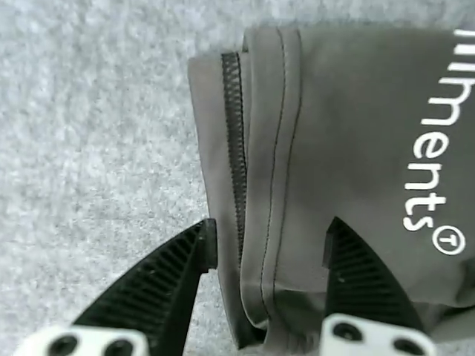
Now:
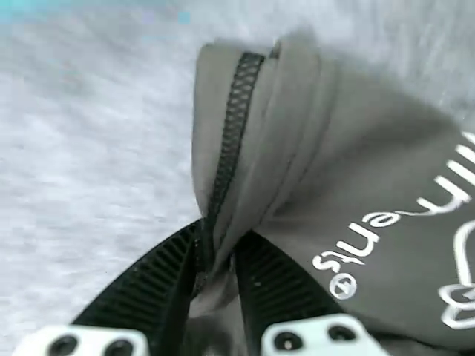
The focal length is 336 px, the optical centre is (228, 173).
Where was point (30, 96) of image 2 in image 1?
out of view
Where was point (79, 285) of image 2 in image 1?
[19, 260]
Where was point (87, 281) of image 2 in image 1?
[24, 255]
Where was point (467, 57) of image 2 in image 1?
out of view
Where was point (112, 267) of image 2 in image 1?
[38, 234]
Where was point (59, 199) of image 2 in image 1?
out of view
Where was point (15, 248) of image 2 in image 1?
out of view
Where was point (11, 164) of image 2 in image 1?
out of view
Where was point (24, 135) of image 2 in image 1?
out of view
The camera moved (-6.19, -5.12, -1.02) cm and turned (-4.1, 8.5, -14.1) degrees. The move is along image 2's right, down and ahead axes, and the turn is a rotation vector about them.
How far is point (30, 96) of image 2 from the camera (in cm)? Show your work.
In image 1: out of view, so can't triangulate
Depth ≈ 11.2 cm
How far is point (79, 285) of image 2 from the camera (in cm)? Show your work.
In image 1: (19, 260)
Lens distortion: small
Corrected for the turn = (19, 260) rotated by (4.1, -8.5, 14.1) degrees = (-69, 178)
Disparity in x = -69 − 79 = -148 px
Pixels from centre = -69 − 228 = -297 px
Depth = (focal length × move right − pixels from centre × move ahead) / disparity = (336 × (-6.19) − (-297) × (-1.02)) / (-148) = (-2079.84 − 302.94) / (-148) = -2382.78 / (-148) = 16.1 cm
